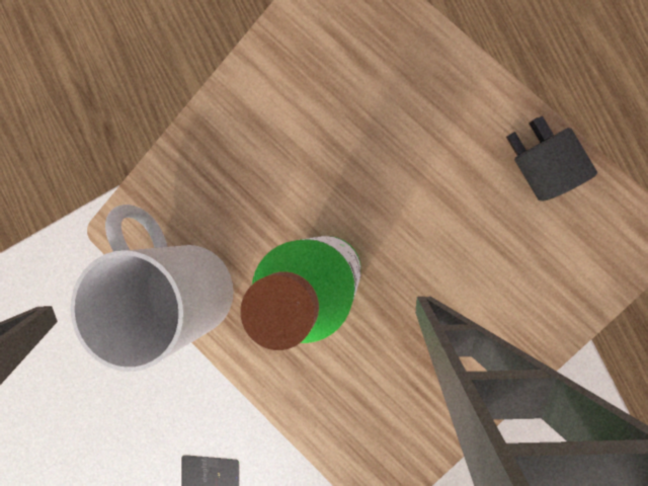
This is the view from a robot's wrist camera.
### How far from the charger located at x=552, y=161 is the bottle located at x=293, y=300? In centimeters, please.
~21.7 centimeters

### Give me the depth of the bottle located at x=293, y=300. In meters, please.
Depth: 0.151 meters.

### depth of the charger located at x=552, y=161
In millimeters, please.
Looks like 263 millimeters.

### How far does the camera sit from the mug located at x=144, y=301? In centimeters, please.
I'd estimate 33.2 centimeters.

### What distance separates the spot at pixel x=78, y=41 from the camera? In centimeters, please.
Roughly 121.3 centimeters.

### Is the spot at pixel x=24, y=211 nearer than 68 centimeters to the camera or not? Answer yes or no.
no

